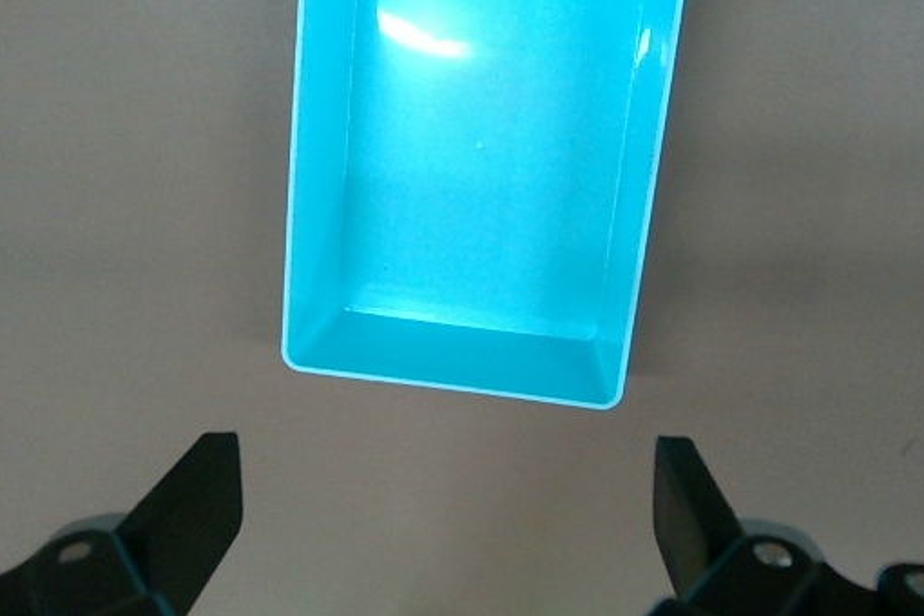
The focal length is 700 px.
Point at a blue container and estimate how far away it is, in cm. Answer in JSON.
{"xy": [477, 142], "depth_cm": 55.6}
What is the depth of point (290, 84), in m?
0.555
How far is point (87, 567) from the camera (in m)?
0.103
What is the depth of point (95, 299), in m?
0.601
